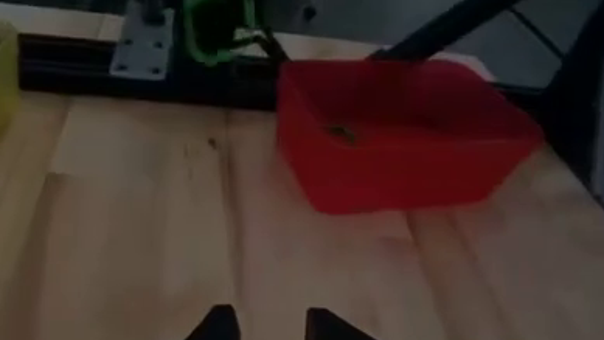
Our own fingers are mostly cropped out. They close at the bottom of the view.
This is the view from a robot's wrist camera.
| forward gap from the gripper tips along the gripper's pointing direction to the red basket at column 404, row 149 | 26 cm |
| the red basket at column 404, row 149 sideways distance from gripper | right: 11 cm |
